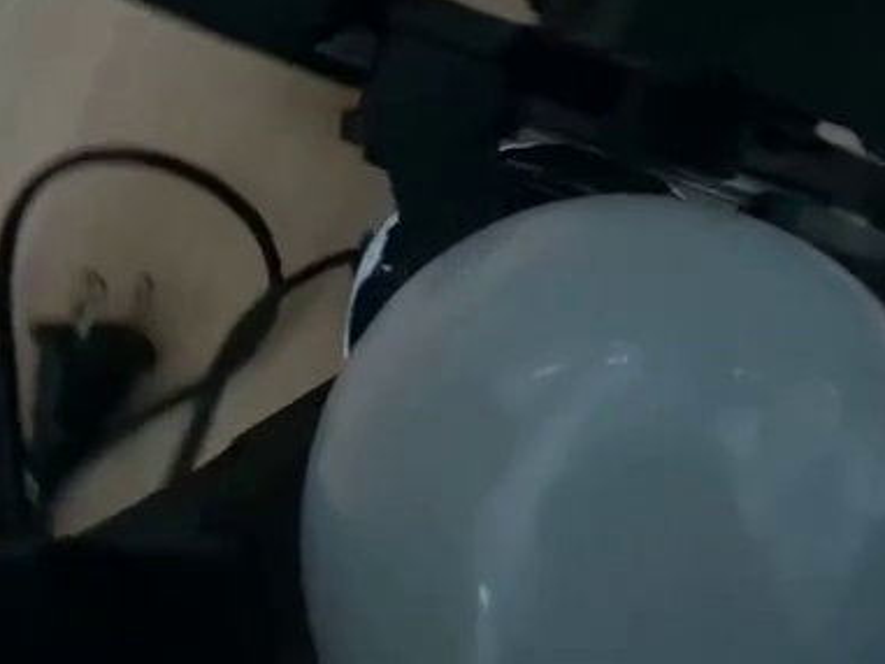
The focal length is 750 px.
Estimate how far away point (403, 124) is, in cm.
12.8
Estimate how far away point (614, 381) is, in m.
0.062
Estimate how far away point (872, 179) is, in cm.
13.1
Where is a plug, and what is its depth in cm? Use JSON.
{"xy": [101, 354], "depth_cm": 19.3}
